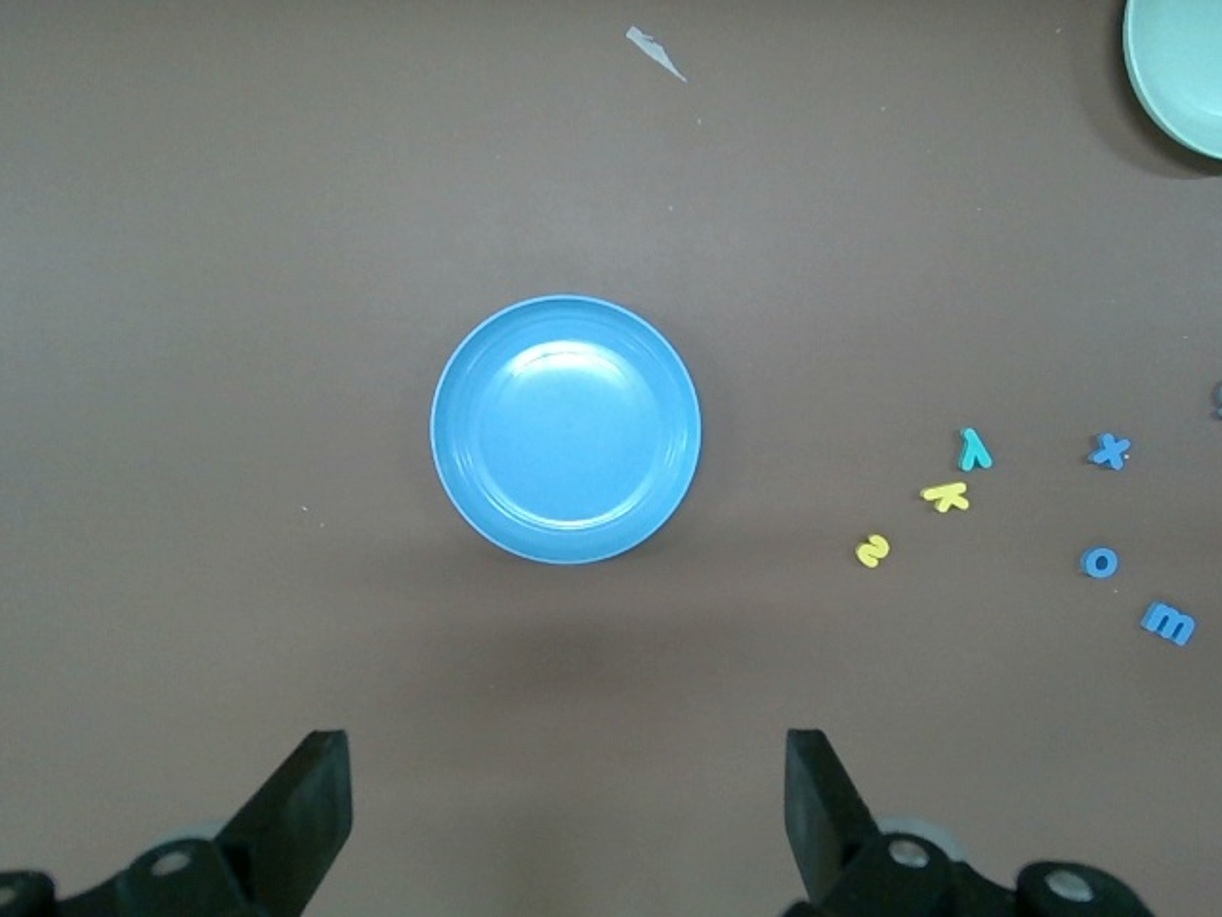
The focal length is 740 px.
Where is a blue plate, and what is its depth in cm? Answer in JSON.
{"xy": [566, 409], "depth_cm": 55.8}
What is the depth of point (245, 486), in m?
0.565
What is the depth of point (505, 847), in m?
0.602
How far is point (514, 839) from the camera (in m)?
0.601
